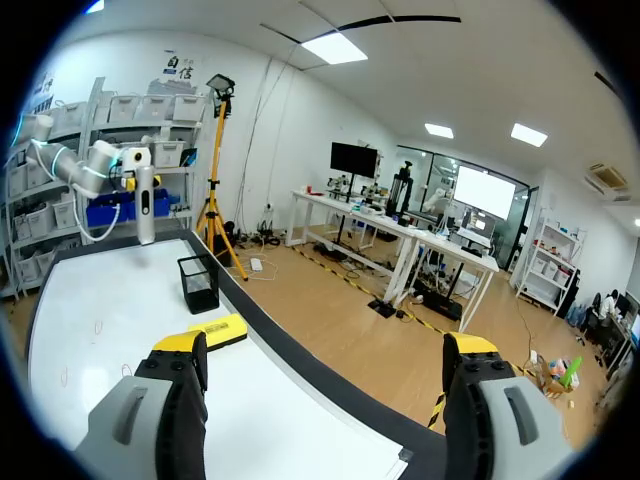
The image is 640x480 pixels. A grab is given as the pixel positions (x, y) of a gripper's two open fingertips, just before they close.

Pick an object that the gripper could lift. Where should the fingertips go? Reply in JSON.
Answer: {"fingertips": [[180, 284], [219, 275]]}

